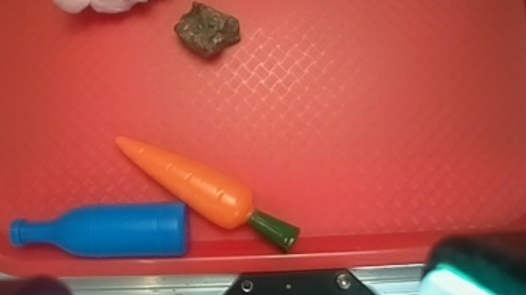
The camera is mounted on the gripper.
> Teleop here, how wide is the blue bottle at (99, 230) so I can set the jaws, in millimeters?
Best guess: 28 mm.
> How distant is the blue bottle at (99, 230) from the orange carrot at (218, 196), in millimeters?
They're about 69 mm apart.
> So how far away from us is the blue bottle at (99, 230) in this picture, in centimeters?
It's 25.0 cm away.
